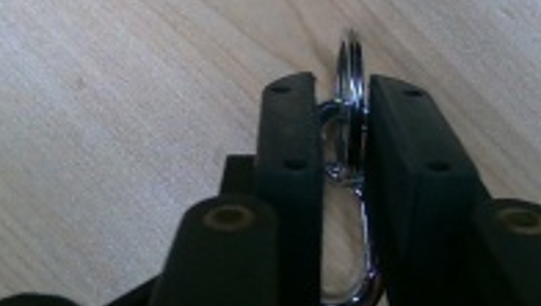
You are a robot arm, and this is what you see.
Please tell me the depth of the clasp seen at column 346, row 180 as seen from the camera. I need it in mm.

Its depth is about 112 mm.

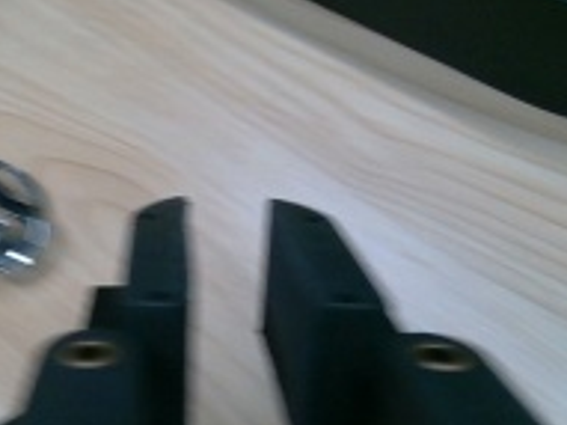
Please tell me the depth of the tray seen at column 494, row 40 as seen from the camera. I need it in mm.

Its depth is about 162 mm.

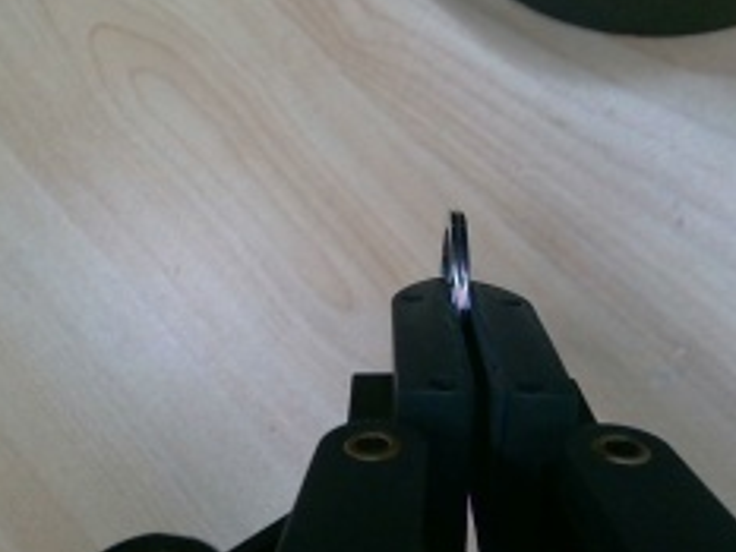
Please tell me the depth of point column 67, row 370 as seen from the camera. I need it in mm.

Its depth is about 209 mm.

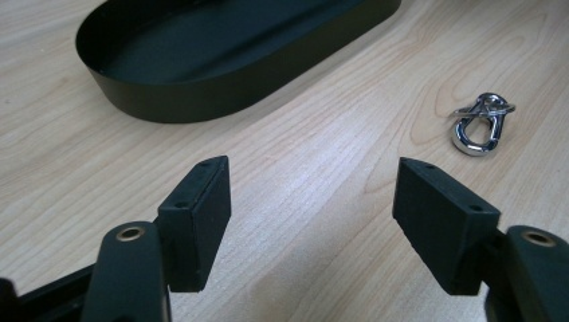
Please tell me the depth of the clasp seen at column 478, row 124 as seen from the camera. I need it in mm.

Its depth is about 172 mm.

